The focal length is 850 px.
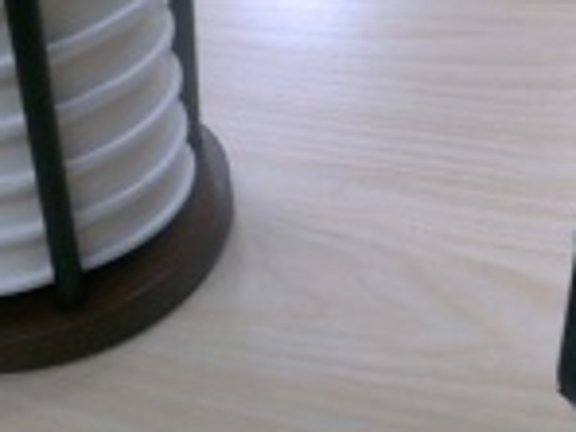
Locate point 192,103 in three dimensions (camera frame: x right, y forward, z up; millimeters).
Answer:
(-26, 229, 31)

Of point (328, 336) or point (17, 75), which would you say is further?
point (328, 336)

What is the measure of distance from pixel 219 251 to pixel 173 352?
35 mm

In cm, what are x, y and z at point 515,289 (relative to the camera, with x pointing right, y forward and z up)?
(5.1, 20.2, -1.7)

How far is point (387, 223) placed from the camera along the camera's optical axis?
22.5cm

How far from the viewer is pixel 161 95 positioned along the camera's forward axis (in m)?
0.195

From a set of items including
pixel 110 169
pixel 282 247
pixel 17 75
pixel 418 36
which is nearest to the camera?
pixel 17 75

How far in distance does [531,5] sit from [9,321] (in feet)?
0.719

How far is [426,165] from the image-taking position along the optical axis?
0.797 feet

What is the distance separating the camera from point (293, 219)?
22.9cm

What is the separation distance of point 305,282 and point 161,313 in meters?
0.036

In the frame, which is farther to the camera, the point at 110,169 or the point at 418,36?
the point at 418,36

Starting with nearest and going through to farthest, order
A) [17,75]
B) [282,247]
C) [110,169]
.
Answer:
[17,75]
[110,169]
[282,247]

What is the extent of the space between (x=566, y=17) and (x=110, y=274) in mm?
192

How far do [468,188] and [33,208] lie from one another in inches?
4.59

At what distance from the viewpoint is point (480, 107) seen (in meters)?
0.264

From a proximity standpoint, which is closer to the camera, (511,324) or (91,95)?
(91,95)

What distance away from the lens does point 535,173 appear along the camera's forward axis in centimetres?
23.7

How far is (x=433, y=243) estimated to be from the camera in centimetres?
21.7

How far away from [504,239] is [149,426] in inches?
3.85

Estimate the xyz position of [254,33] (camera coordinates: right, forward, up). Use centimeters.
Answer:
(-1.3, 31.9, 6.9)

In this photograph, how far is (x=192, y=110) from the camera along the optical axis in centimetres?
22.9

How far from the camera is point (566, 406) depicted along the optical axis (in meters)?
0.176
